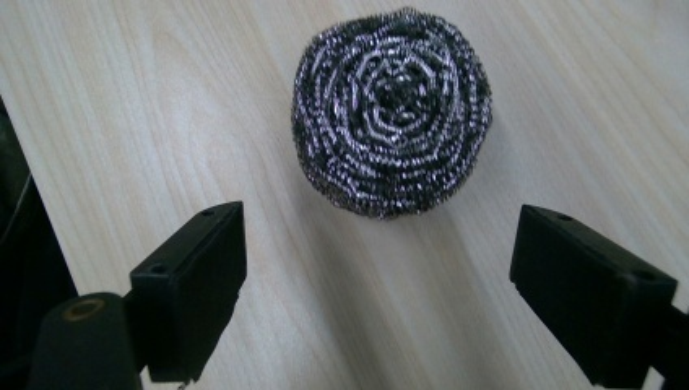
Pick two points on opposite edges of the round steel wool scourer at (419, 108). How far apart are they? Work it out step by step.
True span ≈ 5.4 cm
Opposite edges: (295, 137), (490, 92)
Apparent span = sqrt((490 - 295)^2 + (137 - 92)^2) = 200 px
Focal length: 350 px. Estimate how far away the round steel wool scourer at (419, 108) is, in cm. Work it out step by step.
Depth = focal length * true span / apparent span = 350 * 5.4 / 200 = 9.5 cm
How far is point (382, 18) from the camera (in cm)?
9.4
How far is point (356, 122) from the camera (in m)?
0.094
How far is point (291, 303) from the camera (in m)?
0.129
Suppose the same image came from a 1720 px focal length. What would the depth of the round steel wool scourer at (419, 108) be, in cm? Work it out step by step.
Depth = focal length * true span / apparent span = 1720 * 5.4 / 200 = 46.4 cm
